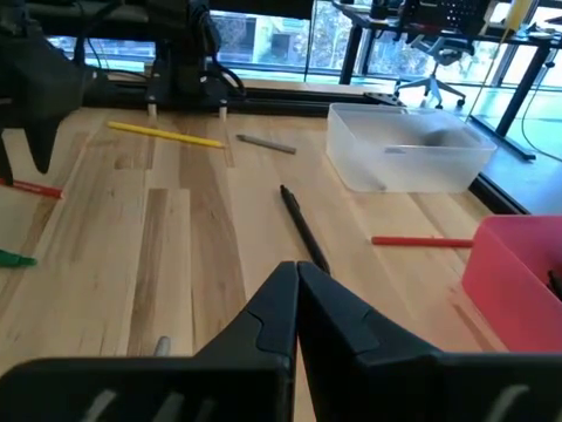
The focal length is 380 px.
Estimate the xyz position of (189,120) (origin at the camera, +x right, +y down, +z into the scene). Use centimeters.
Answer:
(-13.7, -13.5, 55.9)

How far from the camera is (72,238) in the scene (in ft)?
1.074

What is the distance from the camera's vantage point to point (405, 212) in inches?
17.39

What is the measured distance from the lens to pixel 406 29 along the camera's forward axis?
2097 mm

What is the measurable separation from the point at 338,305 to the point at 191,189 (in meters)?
0.360

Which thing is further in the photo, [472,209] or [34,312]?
[472,209]

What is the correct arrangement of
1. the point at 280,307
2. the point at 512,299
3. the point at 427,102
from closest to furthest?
the point at 280,307 < the point at 512,299 < the point at 427,102

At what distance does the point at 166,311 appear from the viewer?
28.3cm

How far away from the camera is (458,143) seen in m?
0.521

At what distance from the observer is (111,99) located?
551 mm

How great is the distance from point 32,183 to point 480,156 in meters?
0.505

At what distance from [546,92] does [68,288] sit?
5035mm

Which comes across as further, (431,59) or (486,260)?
(431,59)

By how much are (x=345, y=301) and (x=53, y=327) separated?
0.837ft

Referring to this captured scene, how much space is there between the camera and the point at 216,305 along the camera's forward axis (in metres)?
0.295

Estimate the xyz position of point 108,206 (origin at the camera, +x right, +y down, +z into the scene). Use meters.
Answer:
(-0.173, -0.004, 0.371)

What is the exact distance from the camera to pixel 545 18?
2558 mm

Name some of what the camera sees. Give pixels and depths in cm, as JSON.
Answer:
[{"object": "black pen", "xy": [306, 231], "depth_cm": 37.7}]
